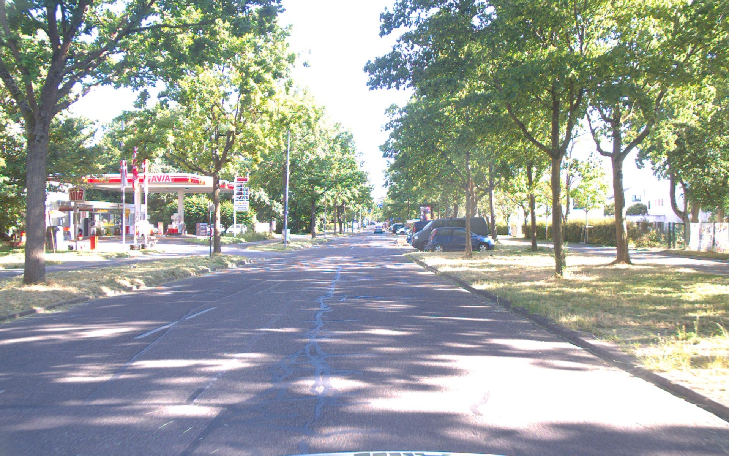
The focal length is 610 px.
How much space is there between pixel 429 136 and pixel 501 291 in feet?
42.0

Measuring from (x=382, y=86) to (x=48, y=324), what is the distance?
10.6m

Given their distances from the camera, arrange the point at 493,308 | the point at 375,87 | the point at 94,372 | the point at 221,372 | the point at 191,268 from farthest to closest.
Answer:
the point at 191,268, the point at 375,87, the point at 493,308, the point at 94,372, the point at 221,372

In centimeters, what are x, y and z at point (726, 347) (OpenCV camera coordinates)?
(438, 144, 754)

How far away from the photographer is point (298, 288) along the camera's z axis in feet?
50.8

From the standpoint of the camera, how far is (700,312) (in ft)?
33.6

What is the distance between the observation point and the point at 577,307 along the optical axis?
434 inches

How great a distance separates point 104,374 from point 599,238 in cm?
4176

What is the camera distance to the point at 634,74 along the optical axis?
15.3 metres

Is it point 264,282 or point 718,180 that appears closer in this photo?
point 264,282

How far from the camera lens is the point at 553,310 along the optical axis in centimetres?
1057

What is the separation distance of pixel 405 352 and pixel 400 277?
11.5m

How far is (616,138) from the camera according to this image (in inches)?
861

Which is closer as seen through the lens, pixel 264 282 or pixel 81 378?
pixel 81 378

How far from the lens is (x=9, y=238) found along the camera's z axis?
35796 millimetres

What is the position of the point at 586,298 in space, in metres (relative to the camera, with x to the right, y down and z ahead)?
(4.36, 1.42, 12.34)

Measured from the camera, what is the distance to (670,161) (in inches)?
1206

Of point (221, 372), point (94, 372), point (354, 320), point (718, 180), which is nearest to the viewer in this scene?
point (221, 372)

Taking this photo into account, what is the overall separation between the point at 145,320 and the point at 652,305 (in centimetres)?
895

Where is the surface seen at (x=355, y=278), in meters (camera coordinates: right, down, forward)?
(-0.45, 1.55, 18.36)

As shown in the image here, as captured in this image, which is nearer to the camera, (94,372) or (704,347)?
(94,372)

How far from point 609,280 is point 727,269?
6.95 meters

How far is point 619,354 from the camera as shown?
24.2 ft
